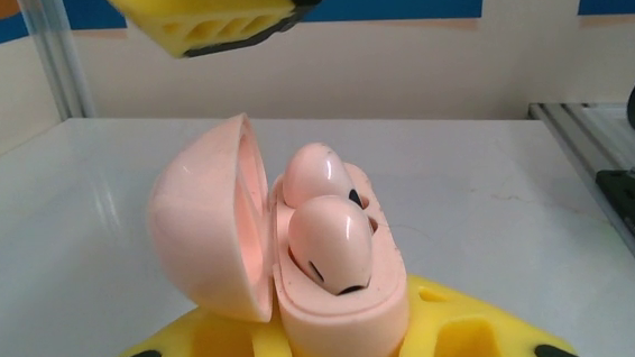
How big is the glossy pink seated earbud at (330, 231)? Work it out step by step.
Physical size: about 1.5 cm
Opposite edges: (330, 195), (330, 292)
Size in the image = 292 - 195 = 97 px
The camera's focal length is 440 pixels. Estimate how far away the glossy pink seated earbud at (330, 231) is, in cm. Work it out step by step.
Depth = focal length * physical size / size in the image = 440 * 1.5 / 97 = 6.8 cm
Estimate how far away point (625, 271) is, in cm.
32.6
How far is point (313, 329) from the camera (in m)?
0.063
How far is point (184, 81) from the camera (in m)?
0.708
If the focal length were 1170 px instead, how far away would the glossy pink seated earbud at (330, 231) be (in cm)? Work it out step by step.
Depth = focal length * physical size / size in the image = 1170 * 1.5 / 97 = 18.1 cm
